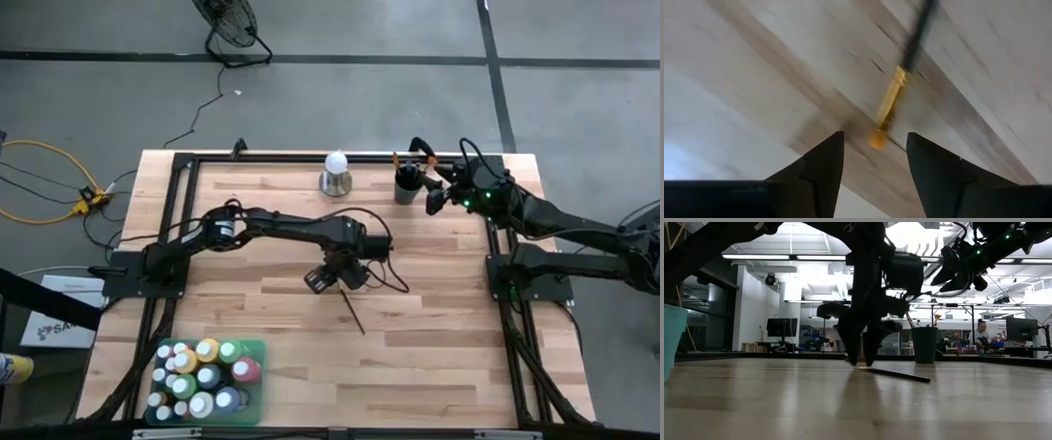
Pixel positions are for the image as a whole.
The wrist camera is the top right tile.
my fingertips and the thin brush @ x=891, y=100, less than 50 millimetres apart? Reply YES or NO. YES
